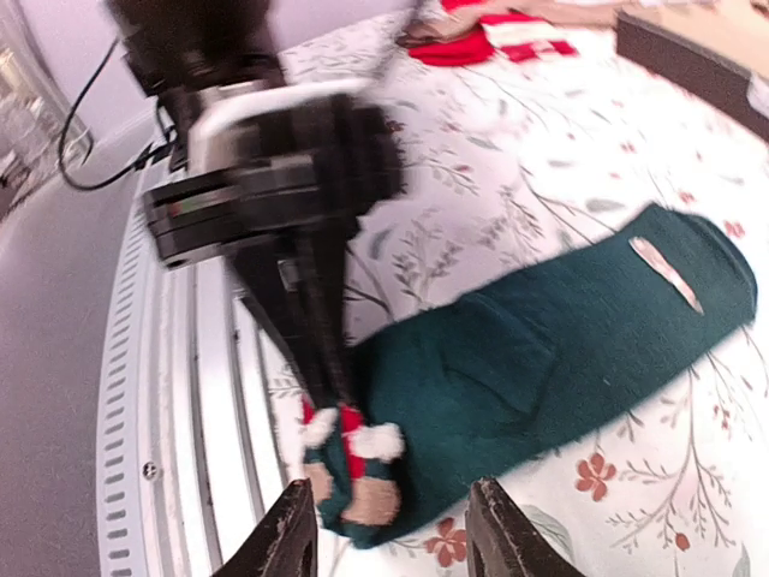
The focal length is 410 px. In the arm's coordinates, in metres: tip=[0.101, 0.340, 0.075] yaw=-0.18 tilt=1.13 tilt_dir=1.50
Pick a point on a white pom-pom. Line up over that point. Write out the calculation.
White pom-pom: at (380, 441)
Where the gripper would land: (428, 518)
Gap right in the picture ≈ -0.014 m
Gap up in the picture ≈ 0.029 m
Picture right, in the arm's axes = (cos(yaw), sin(yaw)) = (cos(-0.18), sin(-0.18)) = (0.984, -0.179)
Picture up, in the arm's axes = (-sin(yaw), cos(yaw)) = (0.179, 0.984)
Move = gap right · picture right + gap up · picture up = -0.014 · (0.984, -0.179) + 0.029 · (0.179, 0.984) = (-0.009, 0.031) m
Target = tip + move = (0.101, 0.340) + (-0.009, 0.031) = (0.092, 0.371) m
Distance to move = √((-0.009)² + 0.031²) = 0.032 m
Lined up to begin with (within 0.02 m)? 0.032 ≥ 0.02, so no
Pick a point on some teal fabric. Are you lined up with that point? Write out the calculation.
Teal fabric: at (498, 378)
Where the gripper would land: (428, 518)
Gap right in the picture ≈ 0.033 m
Gap up in the picture ≈ 0.053 m
Picture right, in the arm's axes = (cos(yaw), sin(yaw)) = (cos(-0.18), sin(-0.18)) = (0.984, -0.179)
Picture up, in the arm's axes = (-sin(yaw), cos(yaw)) = (0.179, 0.984)
Move = gap right · picture right + gap up · picture up = 0.033 · (0.984, -0.179) + 0.053 · (0.179, 0.984) = (0.042, 0.046) m
Target = tip + move = (0.101, 0.340) + (0.042, 0.046) = (0.143, 0.386) m
Distance to move = √(0.042² + 0.046²) = 0.062 m
Lined up (within 0.02 m)? 0.062 ≥ 0.02, so no
